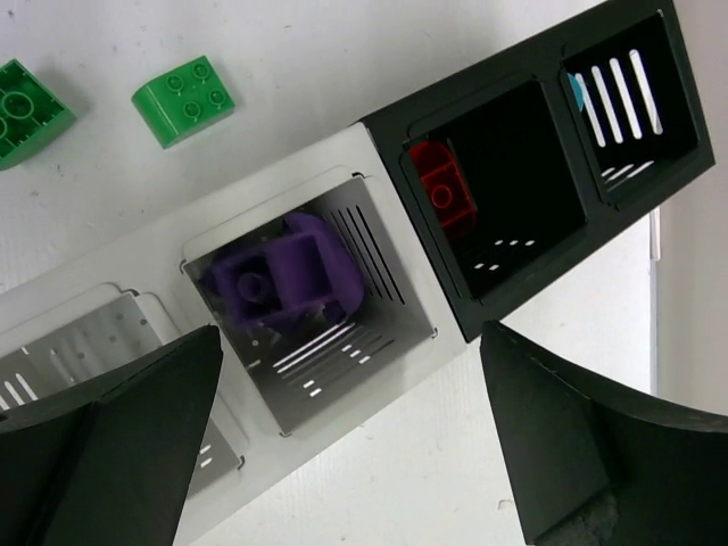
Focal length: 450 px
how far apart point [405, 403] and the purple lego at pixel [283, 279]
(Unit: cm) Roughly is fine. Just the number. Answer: 18
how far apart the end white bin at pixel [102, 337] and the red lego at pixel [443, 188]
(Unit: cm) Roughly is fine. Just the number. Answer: 21
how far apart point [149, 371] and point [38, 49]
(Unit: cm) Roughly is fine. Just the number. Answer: 24
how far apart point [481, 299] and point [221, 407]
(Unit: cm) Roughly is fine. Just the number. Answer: 12
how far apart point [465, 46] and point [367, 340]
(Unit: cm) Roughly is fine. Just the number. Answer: 24
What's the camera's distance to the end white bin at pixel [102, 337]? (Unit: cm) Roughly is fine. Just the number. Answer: 24
